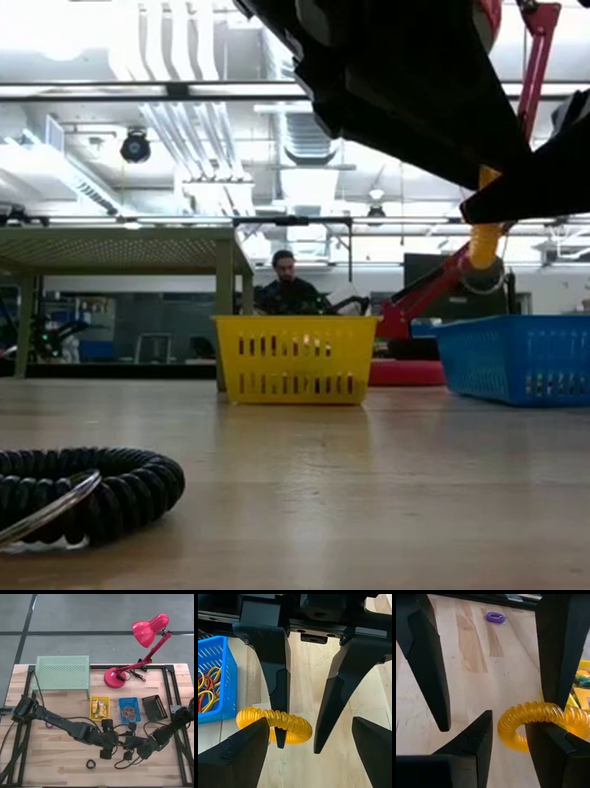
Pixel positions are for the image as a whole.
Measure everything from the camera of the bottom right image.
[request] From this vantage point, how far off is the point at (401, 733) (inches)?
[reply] 7.3 in.
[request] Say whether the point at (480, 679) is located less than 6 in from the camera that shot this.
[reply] Nope.
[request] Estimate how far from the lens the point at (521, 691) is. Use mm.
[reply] 277 mm.
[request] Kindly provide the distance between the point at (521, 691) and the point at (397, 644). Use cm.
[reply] 21.8 cm.
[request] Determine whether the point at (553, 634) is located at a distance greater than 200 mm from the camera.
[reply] Nope.
